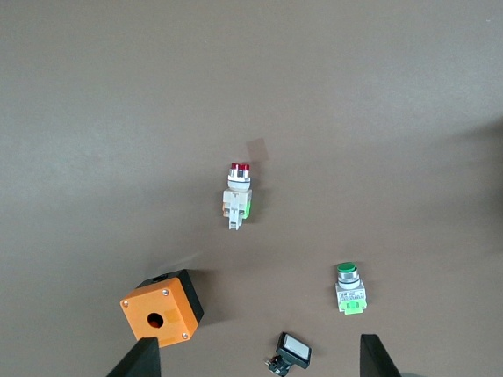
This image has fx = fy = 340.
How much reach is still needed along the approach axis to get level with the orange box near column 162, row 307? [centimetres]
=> 25.9 centimetres ahead.
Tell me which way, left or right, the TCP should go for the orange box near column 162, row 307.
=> Left, judging by the image.
